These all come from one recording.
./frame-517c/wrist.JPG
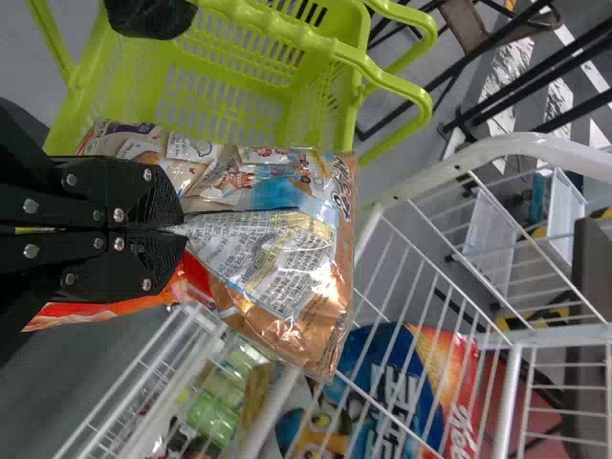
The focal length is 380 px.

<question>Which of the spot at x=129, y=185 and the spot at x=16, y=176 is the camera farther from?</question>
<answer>spot at x=129, y=185</answer>
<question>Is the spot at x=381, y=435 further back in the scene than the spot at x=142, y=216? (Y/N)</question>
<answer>Y</answer>
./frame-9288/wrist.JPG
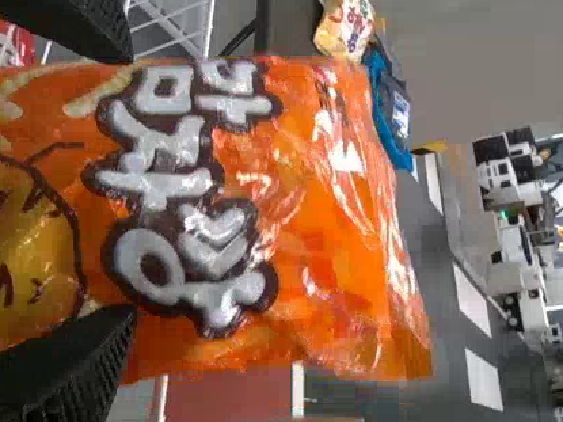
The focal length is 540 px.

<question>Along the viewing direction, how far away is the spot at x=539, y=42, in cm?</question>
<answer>167.8</answer>
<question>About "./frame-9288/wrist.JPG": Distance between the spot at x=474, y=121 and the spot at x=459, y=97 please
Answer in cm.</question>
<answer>17.9</answer>
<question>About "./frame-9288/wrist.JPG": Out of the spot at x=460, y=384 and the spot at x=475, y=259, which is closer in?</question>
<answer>spot at x=460, y=384</answer>
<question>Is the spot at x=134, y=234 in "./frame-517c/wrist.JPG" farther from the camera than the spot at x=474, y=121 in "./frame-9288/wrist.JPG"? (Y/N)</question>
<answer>N</answer>
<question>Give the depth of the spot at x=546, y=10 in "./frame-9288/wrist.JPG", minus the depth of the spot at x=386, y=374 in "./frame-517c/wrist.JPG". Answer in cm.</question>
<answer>115.5</answer>
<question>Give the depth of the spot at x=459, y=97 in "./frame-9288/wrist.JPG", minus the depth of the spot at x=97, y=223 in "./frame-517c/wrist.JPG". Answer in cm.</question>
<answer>183.0</answer>
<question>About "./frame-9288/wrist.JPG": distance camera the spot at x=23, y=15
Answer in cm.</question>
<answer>13.3</answer>
